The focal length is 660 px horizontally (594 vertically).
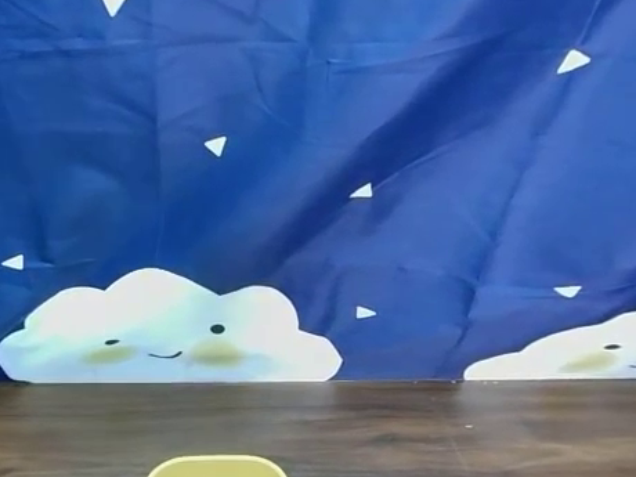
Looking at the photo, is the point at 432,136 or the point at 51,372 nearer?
the point at 432,136

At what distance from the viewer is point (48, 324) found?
815 millimetres

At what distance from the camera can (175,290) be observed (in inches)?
31.02

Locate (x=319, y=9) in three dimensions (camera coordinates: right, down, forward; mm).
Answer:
(-1, -207, 576)

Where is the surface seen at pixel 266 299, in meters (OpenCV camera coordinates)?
(-0.064, 0.083, 0.812)

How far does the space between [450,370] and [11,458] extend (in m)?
0.602

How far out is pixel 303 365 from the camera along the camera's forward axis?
90.1cm

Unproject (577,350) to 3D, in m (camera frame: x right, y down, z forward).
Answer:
(0.333, 0.163, 0.882)

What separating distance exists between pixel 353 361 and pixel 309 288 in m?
0.164

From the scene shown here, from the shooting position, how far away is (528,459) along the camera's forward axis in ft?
2.728

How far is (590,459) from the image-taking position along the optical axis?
84.2 centimetres

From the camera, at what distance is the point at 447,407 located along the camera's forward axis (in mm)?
907

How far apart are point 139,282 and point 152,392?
0.256m

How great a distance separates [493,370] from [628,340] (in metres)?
0.169

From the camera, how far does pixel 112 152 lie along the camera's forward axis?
2.163 ft

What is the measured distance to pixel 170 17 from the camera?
56.3cm

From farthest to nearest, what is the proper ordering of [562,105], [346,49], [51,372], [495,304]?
[51,372] → [495,304] → [562,105] → [346,49]

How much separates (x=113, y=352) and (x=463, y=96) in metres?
0.554

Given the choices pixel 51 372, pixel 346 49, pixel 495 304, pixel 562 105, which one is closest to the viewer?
pixel 346 49

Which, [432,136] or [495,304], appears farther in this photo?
[495,304]

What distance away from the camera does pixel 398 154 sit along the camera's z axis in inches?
27.05

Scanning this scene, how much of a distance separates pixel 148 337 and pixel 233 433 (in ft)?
0.606
